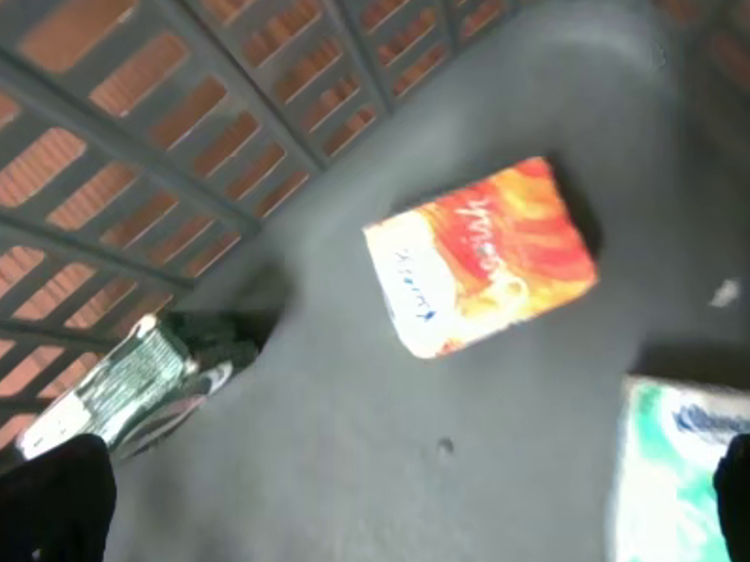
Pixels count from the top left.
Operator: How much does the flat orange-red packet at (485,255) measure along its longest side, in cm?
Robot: 7.5 centimetres
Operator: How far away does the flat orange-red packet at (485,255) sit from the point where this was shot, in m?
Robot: 0.222 metres
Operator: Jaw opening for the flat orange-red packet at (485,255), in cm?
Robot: 5.3 centimetres
